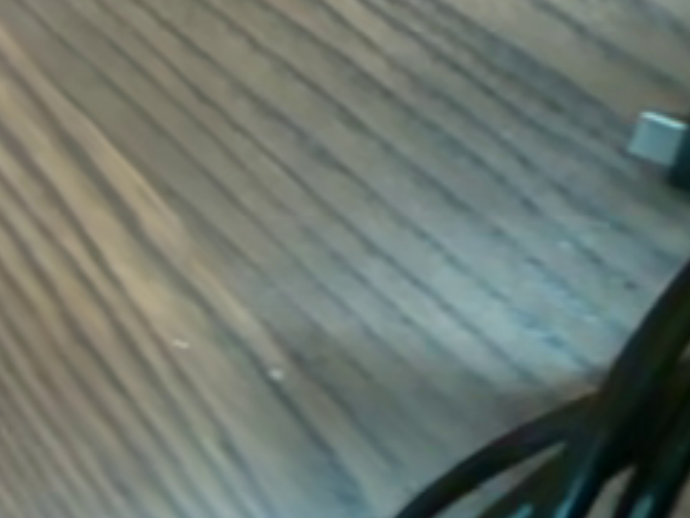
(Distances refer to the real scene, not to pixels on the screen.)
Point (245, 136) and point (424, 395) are 5.6 centimetres apart.
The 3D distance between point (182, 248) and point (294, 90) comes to 3.6 centimetres.
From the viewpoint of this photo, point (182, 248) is 17.6 centimetres away.
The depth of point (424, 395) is 16.0 centimetres.
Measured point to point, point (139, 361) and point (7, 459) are 3.5 centimetres apart.
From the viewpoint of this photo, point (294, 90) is 16.7 centimetres away.
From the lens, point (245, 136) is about 17.1 centimetres away.
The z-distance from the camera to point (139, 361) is 17.9 centimetres.
